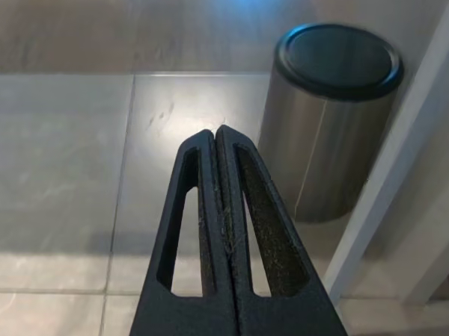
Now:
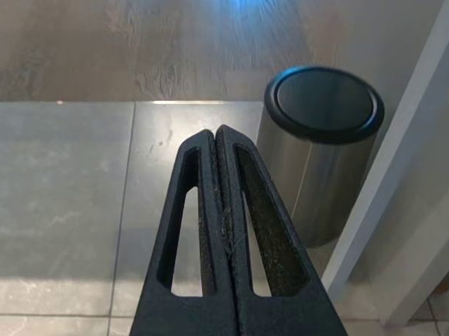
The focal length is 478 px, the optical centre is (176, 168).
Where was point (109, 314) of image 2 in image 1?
[105, 291]
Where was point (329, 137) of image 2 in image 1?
[345, 94]
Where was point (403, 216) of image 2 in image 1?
[425, 181]
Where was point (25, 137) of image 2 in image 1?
[18, 109]
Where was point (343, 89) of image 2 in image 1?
[358, 46]
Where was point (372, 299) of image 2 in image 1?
[389, 276]
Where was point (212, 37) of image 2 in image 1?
[216, 11]
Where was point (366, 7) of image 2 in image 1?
out of view
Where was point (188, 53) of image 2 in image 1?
[191, 26]
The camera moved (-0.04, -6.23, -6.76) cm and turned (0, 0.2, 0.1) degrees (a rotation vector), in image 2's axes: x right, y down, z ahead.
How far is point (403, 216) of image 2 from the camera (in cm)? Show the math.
In image 1: (425, 181)
Lens distortion: small
Without the rotation = (425, 181) rotated by (0, -0.2, -0.1) degrees = (423, 181)
Disparity in y = 181 - 216 = -35 px
Pixels from centre = 181 - 168 = 13 px
Depth = (focal length · move down - pixels from centre · move ahead) / disparity = (478 · (-6.23) - 13 · (-6.76)) / (-35) = (-2977.94 - (-87.88)) / (-35) = -2890.06 / (-35) = 82.6 cm
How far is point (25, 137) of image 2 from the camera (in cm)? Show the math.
In image 1: (18, 109)
Lens distortion: small
Without the rotation = (18, 109) rotated by (0, -0.2, -0.1) degrees = (16, 109)
Disparity in y = 109 - 137 = -28 px
Pixels from centre = 109 - 168 = -59 px
Depth = (focal length · move down - pixels from centre · move ahead) / disparity = (478 · (-6.23) - (-59) · (-6.76)) / (-28) = (-2977.94 - 398.84) / (-28) = -3376.78 / (-28) = 120.6 cm
